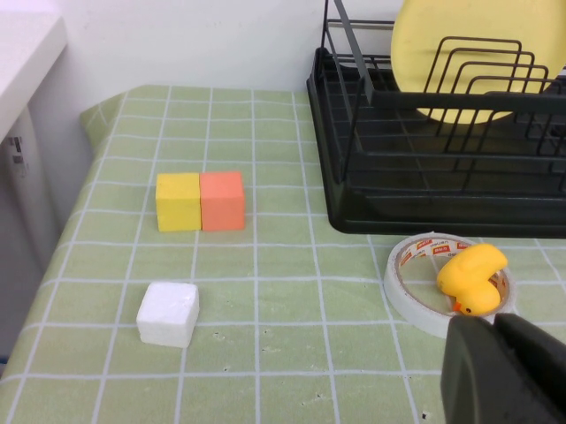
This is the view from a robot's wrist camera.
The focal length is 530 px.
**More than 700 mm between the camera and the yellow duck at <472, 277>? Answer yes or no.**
No.

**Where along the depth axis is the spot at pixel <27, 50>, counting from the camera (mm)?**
About 589 mm.

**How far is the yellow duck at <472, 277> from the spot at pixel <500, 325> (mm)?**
About 313 mm.

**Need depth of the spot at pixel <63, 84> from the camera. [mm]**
About 712 mm.

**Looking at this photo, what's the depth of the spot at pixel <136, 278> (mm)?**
About 427 mm.

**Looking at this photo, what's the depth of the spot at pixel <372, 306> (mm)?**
About 415 mm.

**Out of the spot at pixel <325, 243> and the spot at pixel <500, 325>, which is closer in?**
The spot at pixel <500, 325>.

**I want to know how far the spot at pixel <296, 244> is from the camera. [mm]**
About 467 mm.

